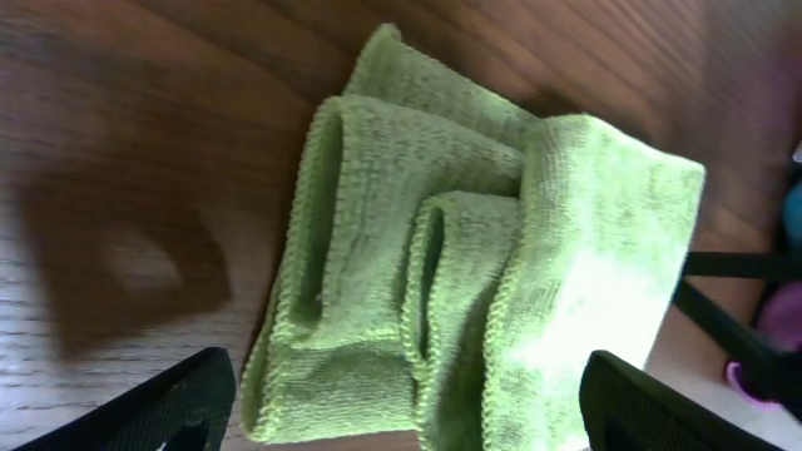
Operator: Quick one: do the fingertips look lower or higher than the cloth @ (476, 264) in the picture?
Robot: lower
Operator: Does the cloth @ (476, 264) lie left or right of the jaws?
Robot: right
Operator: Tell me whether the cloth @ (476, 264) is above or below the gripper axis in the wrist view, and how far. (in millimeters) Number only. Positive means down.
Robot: -10
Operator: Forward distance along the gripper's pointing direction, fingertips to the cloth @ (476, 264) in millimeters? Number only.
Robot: 31
